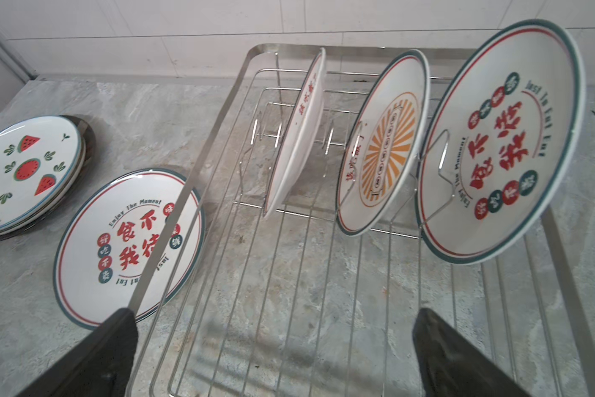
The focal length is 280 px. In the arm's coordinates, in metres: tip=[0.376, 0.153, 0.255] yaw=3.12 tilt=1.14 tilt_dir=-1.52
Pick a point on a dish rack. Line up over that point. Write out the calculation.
Dish rack: at (292, 313)
Spot straight below the gripper: (305, 378)
Gap right in the picture ≈ -0.009 m
Gap up in the picture ≈ 0.054 m
Picture right, in the arm's axes = (cos(yaw), sin(yaw)) = (cos(3.12), sin(3.12)) = (-1.000, 0.022)
Picture up, in the arm's axes = (-sin(yaw), cos(yaw)) = (-0.022, -1.000)
Move = gap right × picture right + gap up × picture up = -0.009 × (-1.000, 0.022) + 0.054 × (-0.022, -1.000) = (0.008, -0.054) m
New position = tip + move = (0.376, 0.153) + (0.008, -0.054) = (0.384, 0.099) m
Distance to move = √(0.008² + (-0.054)²) = 0.055 m
Lined up before the move (within 0.02 m)? 0.055 ≥ 0.02, so no
